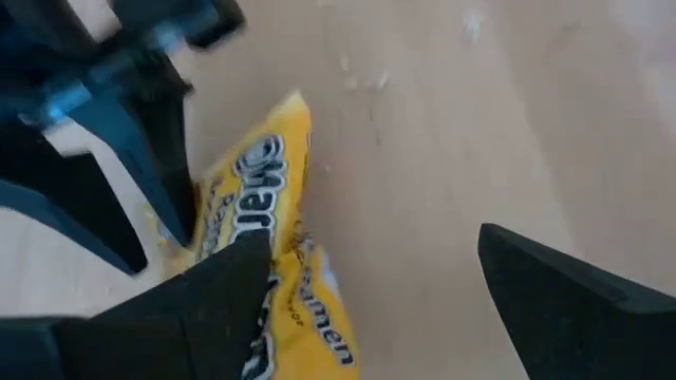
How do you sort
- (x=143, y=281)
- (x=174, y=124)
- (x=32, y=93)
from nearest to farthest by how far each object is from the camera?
(x=32, y=93) < (x=174, y=124) < (x=143, y=281)

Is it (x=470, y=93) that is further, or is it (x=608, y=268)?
(x=470, y=93)

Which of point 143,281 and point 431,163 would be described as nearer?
point 431,163

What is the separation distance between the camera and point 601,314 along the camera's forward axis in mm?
62

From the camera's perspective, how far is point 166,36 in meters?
0.12

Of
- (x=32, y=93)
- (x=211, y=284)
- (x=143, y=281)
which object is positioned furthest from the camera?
(x=143, y=281)

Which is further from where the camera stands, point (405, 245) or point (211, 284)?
point (405, 245)

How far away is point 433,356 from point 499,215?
69 millimetres

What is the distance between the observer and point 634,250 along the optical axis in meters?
0.14

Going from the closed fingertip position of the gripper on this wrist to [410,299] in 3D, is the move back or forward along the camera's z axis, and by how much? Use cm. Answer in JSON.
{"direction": "forward", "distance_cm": 4.9}

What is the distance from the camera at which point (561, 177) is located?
6.05 inches

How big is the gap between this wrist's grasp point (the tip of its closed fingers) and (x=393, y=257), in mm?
60

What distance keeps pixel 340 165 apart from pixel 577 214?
11.2cm

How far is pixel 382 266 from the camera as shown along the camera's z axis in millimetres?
166

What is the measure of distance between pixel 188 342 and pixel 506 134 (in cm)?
16.0

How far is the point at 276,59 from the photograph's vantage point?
0.22 m

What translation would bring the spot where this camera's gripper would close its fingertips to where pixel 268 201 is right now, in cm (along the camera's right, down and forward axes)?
(-3.7, -1.4, 2.3)

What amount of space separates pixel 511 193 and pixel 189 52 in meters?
0.23

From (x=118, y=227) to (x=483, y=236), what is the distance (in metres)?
0.17

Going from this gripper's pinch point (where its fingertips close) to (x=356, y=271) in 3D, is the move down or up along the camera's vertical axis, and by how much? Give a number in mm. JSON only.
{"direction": "down", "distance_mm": 21}

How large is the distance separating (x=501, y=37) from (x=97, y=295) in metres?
0.28

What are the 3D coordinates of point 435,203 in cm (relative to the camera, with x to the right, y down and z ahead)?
(4.7, 0.6, 16.7)

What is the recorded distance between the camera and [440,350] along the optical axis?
149mm

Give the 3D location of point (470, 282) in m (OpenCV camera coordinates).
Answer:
(0.059, 0.041, 0.153)

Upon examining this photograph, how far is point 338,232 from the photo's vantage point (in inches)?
6.95

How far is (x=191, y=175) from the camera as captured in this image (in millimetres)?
212

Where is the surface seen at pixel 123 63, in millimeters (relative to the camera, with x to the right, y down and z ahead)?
(-87, -51, 137)
